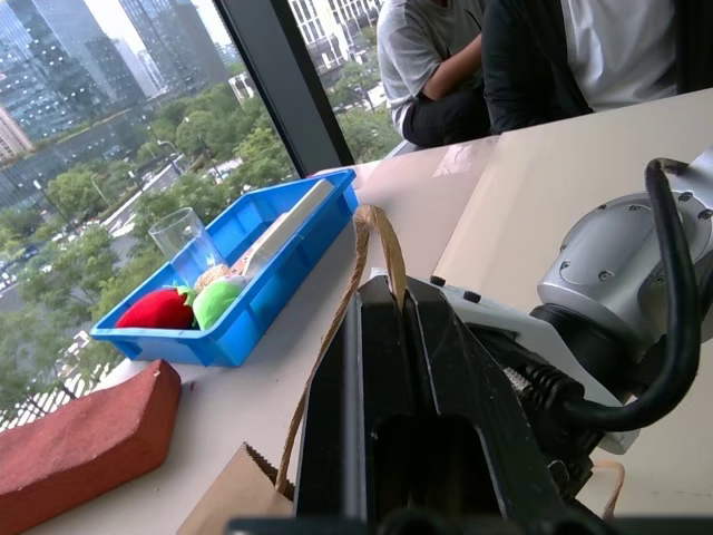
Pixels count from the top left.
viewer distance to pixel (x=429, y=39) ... 40.0 in.
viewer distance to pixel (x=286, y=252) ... 20.0 in.
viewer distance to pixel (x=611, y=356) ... 6.3 in.
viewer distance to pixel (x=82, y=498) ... 15.2 in.
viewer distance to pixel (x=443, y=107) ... 39.9 in.
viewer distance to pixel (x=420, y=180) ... 26.1 in.
